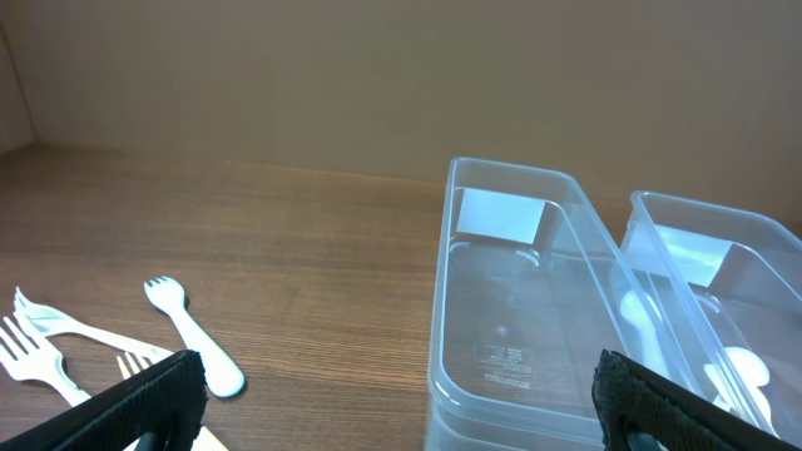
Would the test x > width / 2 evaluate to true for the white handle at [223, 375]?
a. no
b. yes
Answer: a
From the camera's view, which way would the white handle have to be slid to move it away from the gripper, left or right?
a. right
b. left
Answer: b
